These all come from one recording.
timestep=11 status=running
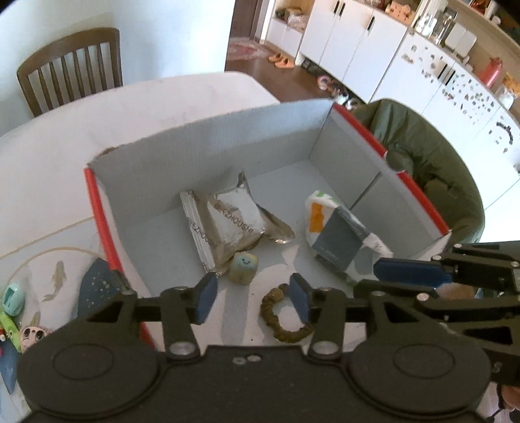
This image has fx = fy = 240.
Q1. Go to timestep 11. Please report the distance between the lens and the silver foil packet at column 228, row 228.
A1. 23.7 cm

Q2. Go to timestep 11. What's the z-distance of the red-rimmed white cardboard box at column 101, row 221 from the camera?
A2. 13.6 cm

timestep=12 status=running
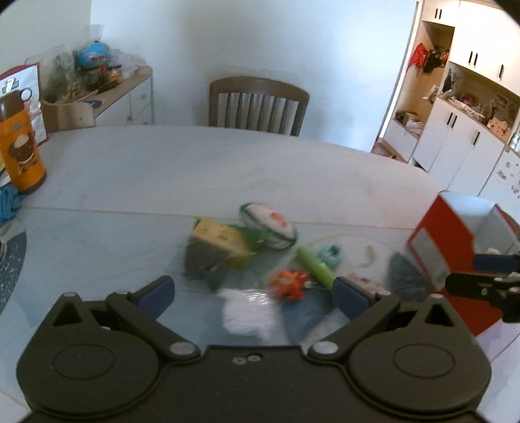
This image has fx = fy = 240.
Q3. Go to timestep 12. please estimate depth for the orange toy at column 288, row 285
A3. 25.5 cm

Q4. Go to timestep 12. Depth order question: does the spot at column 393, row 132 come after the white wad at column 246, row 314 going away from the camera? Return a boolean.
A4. true

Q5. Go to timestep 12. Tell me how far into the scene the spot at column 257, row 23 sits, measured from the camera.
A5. 82.7 cm

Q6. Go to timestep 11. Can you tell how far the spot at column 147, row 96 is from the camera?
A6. 36.6 cm

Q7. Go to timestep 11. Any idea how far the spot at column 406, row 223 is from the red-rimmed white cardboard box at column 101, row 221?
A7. 29.3 cm

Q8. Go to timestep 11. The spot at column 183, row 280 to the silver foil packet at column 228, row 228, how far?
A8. 6.9 cm

